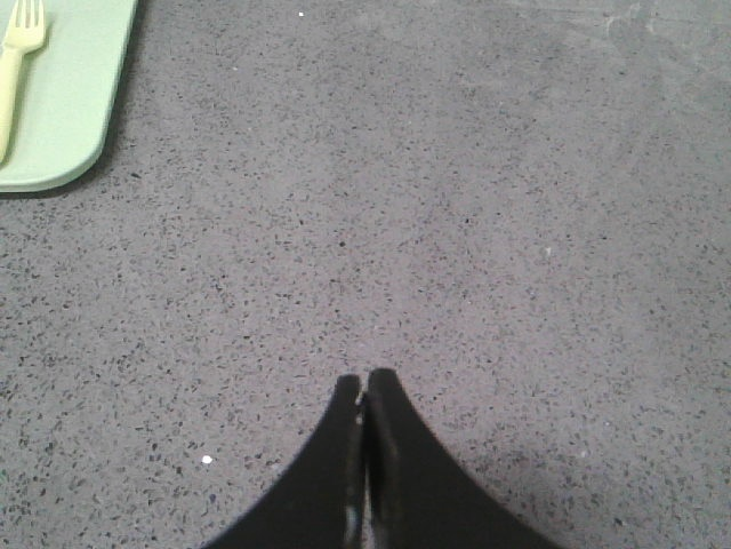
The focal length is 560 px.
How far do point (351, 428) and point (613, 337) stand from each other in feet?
0.76

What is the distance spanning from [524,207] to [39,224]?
266mm

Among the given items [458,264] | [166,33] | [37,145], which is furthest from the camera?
[166,33]

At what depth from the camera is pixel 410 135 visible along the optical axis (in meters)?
0.36

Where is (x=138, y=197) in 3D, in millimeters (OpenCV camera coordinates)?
(-124, -35, 313)

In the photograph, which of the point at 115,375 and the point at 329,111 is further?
the point at 329,111

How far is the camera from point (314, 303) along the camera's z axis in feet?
0.92

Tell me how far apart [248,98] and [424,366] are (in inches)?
8.43

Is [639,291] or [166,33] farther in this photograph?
[166,33]

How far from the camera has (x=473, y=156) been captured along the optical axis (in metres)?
0.35

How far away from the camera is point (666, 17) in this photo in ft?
1.53

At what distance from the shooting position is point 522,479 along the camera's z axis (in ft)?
0.78

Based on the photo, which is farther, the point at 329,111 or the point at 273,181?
the point at 329,111

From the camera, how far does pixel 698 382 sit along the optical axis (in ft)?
0.89

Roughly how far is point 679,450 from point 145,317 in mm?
250

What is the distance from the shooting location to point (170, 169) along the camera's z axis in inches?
12.86

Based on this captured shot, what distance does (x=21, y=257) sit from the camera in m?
0.28

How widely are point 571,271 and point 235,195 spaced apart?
0.623ft

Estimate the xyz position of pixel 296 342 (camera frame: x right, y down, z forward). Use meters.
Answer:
(-0.031, 0.038, 0.266)

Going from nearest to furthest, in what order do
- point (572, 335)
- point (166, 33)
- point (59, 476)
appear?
1. point (59, 476)
2. point (572, 335)
3. point (166, 33)

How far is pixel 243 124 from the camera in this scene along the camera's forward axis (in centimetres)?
35.4

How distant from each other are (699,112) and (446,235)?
22.4 cm

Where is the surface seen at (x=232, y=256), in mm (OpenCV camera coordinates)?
(-68, -2, 293)
